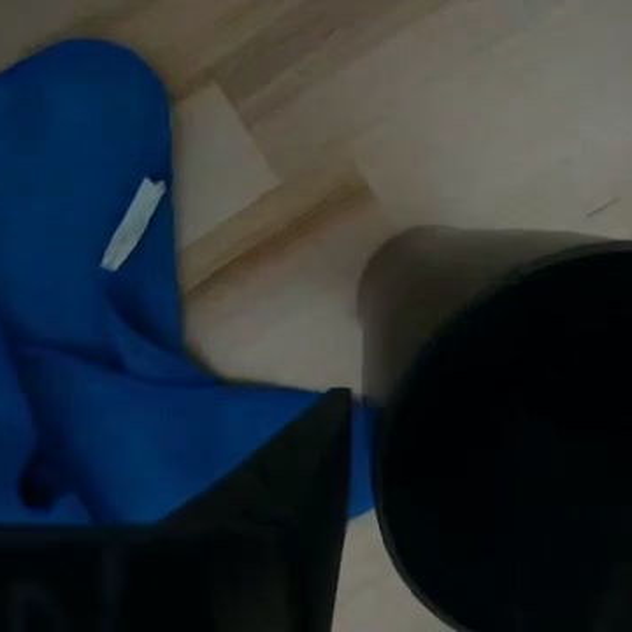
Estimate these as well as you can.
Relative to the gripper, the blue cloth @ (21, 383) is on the left.
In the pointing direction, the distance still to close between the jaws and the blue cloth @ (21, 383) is 0.086 m.
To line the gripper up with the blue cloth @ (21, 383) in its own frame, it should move 0.132 m to the left and 0.035 m down.
